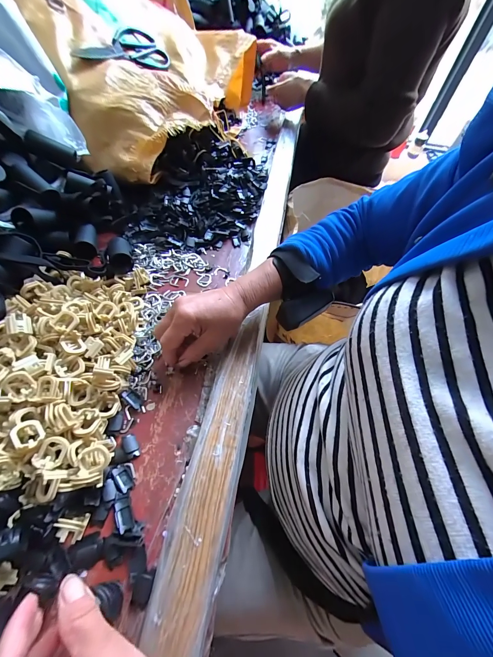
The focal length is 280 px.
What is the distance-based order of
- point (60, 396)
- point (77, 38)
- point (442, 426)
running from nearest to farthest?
point (442, 426) < point (60, 396) < point (77, 38)

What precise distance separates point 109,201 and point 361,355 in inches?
18.22

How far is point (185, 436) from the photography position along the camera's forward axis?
11.36 inches

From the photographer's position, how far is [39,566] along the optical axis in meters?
0.22

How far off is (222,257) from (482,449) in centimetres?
39.4

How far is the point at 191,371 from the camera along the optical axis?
0.33 metres

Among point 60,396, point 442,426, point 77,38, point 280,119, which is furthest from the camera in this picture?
point 280,119

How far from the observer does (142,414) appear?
300 mm

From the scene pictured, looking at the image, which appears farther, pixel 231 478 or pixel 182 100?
pixel 182 100

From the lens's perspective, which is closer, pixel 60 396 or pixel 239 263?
pixel 60 396

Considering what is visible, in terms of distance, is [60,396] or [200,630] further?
[60,396]

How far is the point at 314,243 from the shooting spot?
312 mm

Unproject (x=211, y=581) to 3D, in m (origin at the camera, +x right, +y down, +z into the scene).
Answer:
(-0.028, 0.196, 0.216)

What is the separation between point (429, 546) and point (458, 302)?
0.12 meters

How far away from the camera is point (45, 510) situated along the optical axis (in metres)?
0.23

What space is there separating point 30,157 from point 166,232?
22.8 centimetres

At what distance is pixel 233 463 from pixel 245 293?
170 mm

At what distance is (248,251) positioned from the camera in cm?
44.0

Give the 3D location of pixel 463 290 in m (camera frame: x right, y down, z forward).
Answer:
(0.118, -0.021, 0.151)

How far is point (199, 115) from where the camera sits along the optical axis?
52.9 centimetres

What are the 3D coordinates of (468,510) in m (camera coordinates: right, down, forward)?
(0.093, 0.077, 0.117)

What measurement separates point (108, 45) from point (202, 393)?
2.139 feet

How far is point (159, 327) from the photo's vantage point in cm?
30.0
